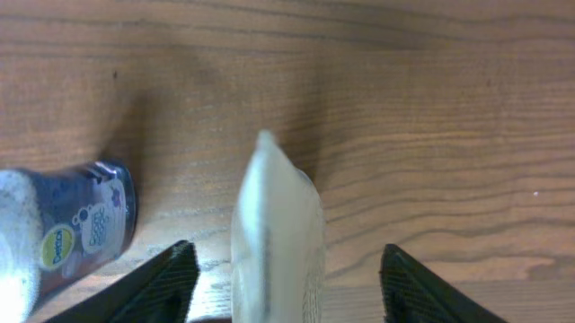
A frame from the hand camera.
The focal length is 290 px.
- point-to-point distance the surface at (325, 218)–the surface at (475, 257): 12.9 cm.
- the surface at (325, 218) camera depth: 23.8 cm.
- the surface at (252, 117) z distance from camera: 23.5 cm.
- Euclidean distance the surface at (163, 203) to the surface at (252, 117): 10.1 cm.
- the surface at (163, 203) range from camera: 23.7 cm.
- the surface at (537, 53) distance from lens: 23.4 cm.
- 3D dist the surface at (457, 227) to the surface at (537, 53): 15.5 cm.
